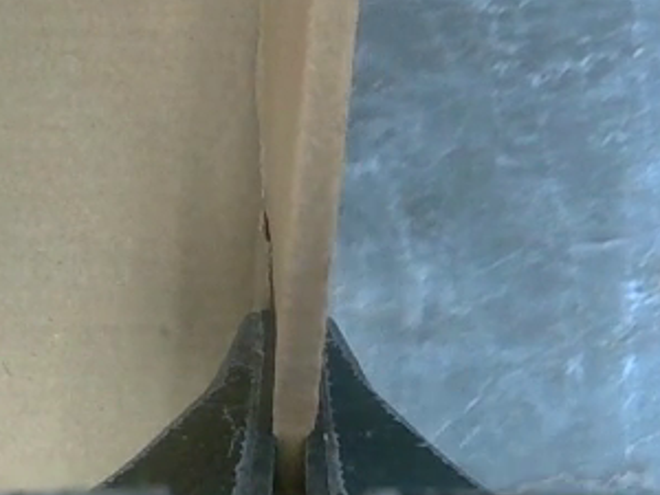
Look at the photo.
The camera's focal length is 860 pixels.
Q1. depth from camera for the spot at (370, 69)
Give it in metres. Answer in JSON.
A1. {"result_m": 0.157}

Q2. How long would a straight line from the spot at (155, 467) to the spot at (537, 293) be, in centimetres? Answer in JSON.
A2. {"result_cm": 10.4}

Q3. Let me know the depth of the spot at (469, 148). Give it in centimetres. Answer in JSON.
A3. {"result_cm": 16.3}

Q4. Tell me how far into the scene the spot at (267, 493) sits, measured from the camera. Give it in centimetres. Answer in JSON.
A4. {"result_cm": 7.9}

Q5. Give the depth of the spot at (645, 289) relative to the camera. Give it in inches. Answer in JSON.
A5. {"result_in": 6.9}

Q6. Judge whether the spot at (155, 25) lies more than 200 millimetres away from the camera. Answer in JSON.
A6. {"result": false}

